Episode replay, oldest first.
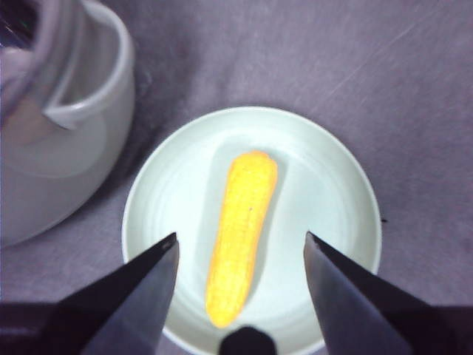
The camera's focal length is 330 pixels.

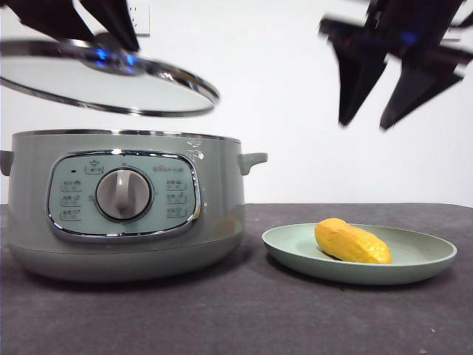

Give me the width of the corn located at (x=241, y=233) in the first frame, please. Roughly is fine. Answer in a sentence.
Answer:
My estimate is 30 mm.
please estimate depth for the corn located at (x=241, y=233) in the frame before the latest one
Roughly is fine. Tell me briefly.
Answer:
Looks like 242 mm.
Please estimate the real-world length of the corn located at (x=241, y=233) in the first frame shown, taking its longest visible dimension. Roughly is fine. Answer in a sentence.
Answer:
That's around 131 mm.
